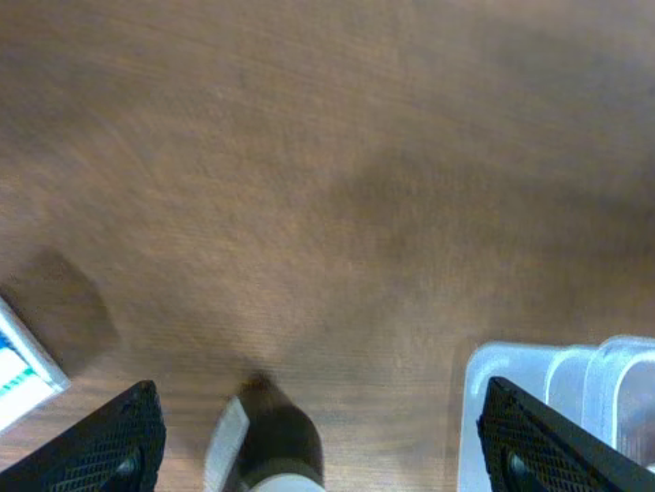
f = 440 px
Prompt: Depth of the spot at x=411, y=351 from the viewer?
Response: 24.4 cm

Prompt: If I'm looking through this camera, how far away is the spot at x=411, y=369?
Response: 24.2 cm

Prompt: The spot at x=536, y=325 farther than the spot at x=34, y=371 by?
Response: 10.1 cm

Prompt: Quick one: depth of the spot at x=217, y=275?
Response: 22.1 cm

